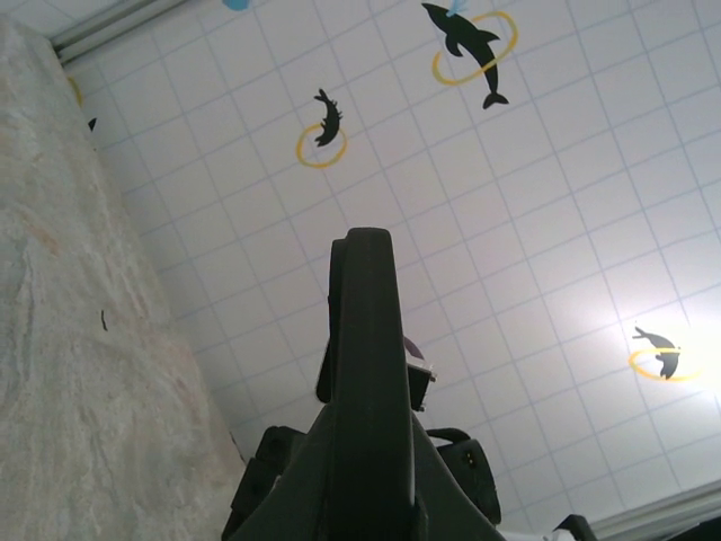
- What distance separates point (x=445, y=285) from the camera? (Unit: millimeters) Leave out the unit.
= 695
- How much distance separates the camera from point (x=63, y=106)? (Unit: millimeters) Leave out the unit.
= 587
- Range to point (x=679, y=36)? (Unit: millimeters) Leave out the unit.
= 637
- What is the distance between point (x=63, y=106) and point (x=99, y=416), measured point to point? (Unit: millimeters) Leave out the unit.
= 420
